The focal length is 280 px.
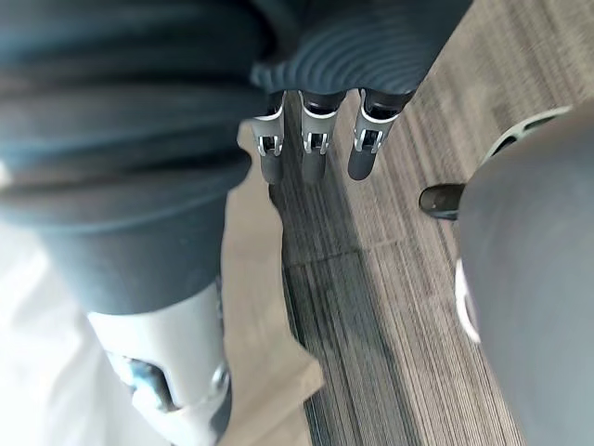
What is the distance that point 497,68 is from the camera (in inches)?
19.74

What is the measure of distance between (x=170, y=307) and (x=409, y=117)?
2.036ft

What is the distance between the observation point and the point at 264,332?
39.7 cm

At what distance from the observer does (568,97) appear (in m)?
0.458

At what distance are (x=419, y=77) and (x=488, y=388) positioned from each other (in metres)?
0.615

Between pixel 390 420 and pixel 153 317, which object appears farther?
pixel 390 420

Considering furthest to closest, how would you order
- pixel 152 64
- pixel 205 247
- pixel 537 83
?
1. pixel 537 83
2. pixel 205 247
3. pixel 152 64

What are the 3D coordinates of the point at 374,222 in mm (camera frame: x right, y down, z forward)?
(177, -24, 585)

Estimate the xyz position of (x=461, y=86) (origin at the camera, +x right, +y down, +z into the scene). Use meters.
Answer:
(0.323, -0.276, 0.524)

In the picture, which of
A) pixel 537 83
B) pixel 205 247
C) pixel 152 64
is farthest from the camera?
pixel 537 83

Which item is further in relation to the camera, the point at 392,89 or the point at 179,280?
the point at 392,89

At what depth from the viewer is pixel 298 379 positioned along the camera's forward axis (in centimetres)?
39.2

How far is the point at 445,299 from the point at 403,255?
0.109 metres

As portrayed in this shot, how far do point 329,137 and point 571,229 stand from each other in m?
0.131

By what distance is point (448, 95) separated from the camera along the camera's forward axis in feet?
1.751

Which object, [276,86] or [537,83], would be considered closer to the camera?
[276,86]

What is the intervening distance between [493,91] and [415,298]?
40.5cm

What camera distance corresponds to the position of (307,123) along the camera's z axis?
0.146 metres

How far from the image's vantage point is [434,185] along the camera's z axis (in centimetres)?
53.7

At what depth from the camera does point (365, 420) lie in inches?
22.92

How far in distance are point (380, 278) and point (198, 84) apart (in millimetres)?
577

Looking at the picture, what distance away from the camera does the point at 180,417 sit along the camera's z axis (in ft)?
0.241

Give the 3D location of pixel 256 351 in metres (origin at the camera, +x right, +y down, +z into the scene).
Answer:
(-0.044, 0.158, 0.377)
